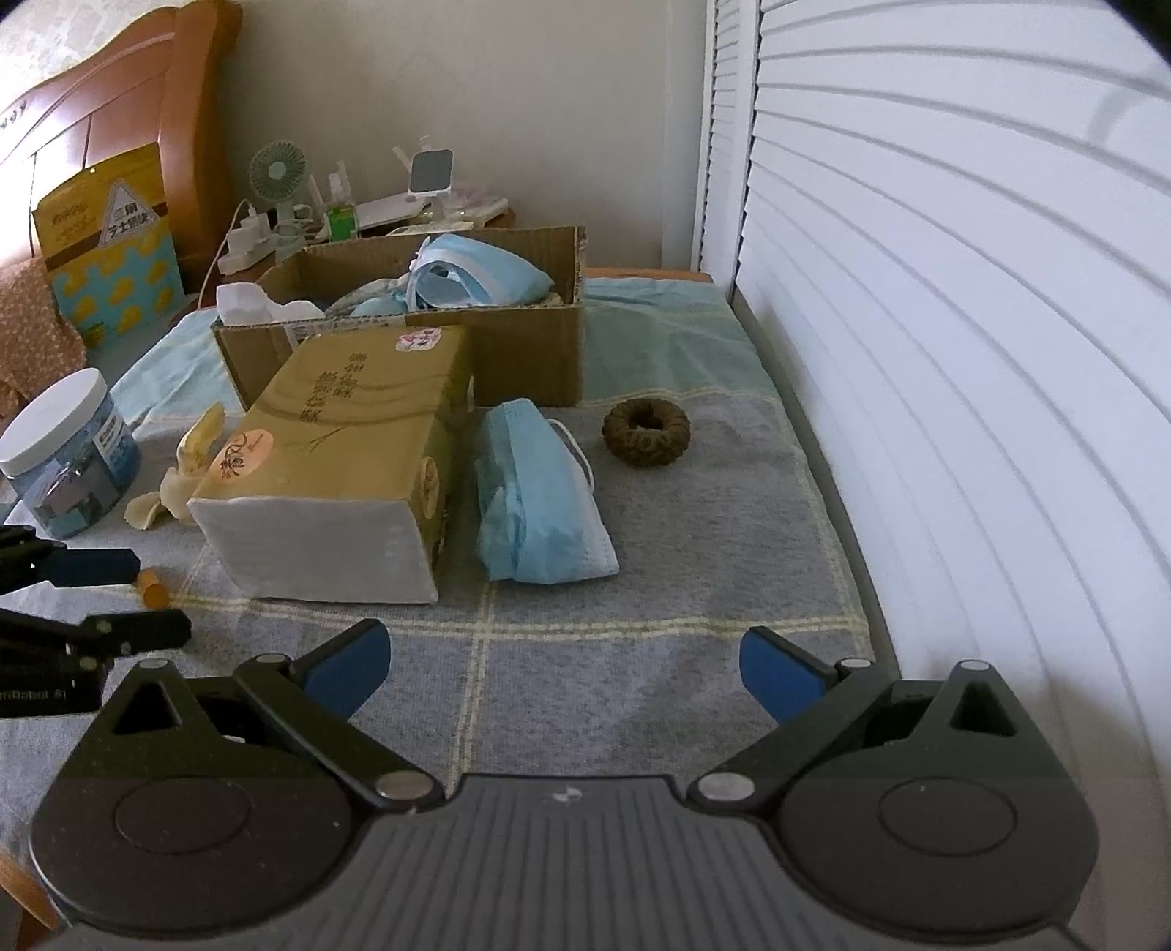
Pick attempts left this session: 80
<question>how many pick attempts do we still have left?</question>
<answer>There are 80 pick attempts left.</answer>
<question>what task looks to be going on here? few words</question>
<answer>tidying up items on a bed</answer>
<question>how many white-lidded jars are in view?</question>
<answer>There is one white-lidded jar.</answer>
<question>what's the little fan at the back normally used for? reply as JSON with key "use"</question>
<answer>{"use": "blowing air to cool someone"}</answer>
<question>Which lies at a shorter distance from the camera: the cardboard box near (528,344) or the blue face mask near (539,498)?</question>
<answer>The blue face mask.</answer>
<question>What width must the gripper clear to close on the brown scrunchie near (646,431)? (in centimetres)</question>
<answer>About 4.1 centimeters.</answer>
